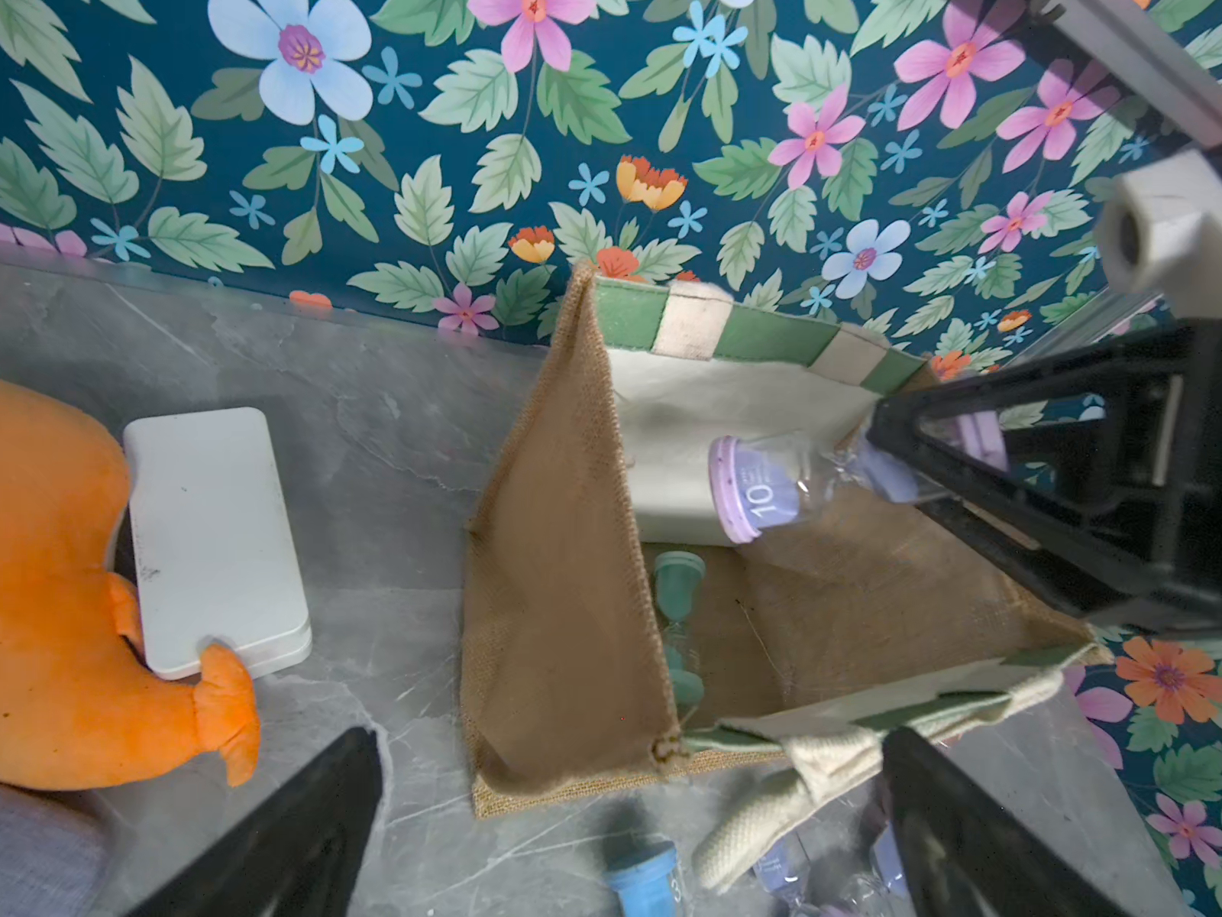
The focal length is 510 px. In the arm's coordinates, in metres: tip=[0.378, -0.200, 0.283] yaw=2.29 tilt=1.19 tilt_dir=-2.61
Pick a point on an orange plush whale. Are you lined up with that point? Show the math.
Orange plush whale: at (49, 708)
Spot straight below the gripper: (437, 853)
Error right in the picture ≈ -0.175 m
Error up in the picture ≈ 0.039 m
Picture right, in the arm's axes = (cos(yaw), sin(yaw)) = (cos(2.29), sin(2.29)) = (-0.659, 0.752)
Picture up, in the arm's axes = (-sin(yaw), cos(yaw)) = (-0.752, -0.659)
Move = error right × picture right + error up × picture up = -0.175 × (-0.659, 0.752) + 0.039 × (-0.752, -0.659) = (0.086, -0.157) m
New position = tip + move = (0.378, -0.200) + (0.086, -0.157) = (0.464, -0.357) m
Distance to move = √(0.086² + (-0.157)²) = 0.179 m
Lined up (within 0.02 m)? 0.179 ≥ 0.02, so no
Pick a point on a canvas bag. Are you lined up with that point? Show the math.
Canvas bag: at (858, 628)
Spot straight below the gripper: (437, 853)
Error right in the picture ≈ 0.250 m
Error up in the picture ≈ 0.123 m
Picture right, in the arm's axes = (cos(yaw), sin(yaw)) = (cos(2.29), sin(2.29)) = (-0.659, 0.752)
Picture up, in the arm's axes = (-sin(yaw), cos(yaw)) = (-0.752, -0.659)
Move = error right × picture right + error up × picture up = 0.250 × (-0.659, 0.752) + 0.123 × (-0.752, -0.659) = (-0.257, 0.107) m
New position = tip + move = (0.378, -0.200) + (-0.257, 0.107) = (0.121, -0.093) m
Distance to move = √((-0.257)² + 0.107²) = 0.278 m
Lined up (within 0.02 m)? 0.278 ≥ 0.02, so no
